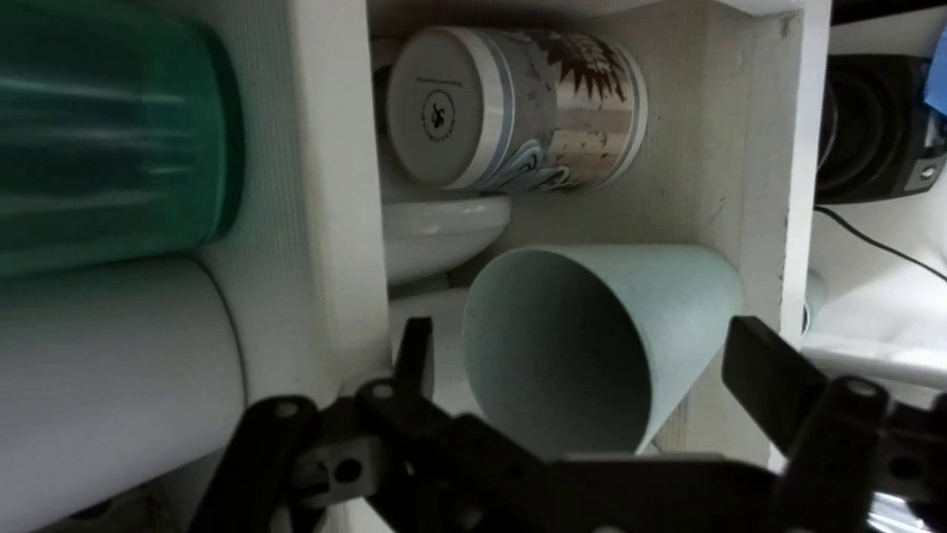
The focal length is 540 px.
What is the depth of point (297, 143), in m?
0.127
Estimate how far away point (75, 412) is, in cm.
14.8
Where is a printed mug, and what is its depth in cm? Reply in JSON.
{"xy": [518, 112], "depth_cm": 23.1}
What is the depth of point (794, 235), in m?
0.257
